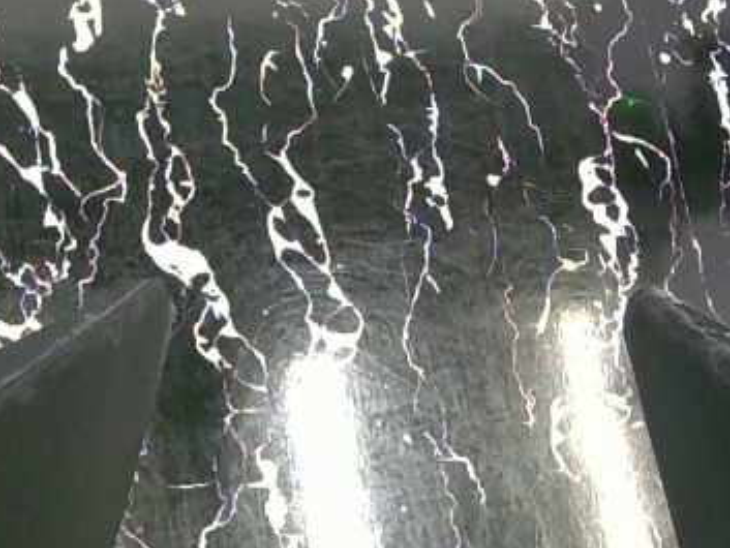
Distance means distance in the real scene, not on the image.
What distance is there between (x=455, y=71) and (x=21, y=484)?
1.127 feet

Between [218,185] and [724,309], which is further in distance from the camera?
[724,309]

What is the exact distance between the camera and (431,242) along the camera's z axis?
15.29 inches

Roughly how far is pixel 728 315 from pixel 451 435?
0.17 m

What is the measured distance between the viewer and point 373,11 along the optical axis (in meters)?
0.40

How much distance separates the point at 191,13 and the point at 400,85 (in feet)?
0.35

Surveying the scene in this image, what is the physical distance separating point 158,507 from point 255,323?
8.4 centimetres

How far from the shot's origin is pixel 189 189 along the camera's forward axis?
361mm

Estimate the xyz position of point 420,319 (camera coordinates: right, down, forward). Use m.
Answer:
(0.027, 0.021, 0.382)

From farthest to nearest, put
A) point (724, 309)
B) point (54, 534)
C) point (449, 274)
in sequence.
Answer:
point (724, 309)
point (449, 274)
point (54, 534)

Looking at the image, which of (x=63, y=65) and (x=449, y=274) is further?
(x=449, y=274)

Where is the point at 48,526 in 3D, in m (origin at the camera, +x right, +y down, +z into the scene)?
(-0.039, 0.031, 0.106)

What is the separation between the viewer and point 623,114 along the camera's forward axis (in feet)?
1.40

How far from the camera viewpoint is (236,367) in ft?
1.17

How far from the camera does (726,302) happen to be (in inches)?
16.87

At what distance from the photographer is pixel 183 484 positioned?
34.5cm

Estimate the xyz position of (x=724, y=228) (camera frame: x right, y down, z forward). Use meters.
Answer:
(0.199, -0.025, 0.435)

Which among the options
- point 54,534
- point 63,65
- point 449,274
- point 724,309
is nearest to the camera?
point 54,534

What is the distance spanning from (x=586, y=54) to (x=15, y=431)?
39.4cm

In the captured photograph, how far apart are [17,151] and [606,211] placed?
284mm

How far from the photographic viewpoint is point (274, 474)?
355 mm

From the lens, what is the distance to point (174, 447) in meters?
0.35

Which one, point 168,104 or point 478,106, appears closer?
point 168,104
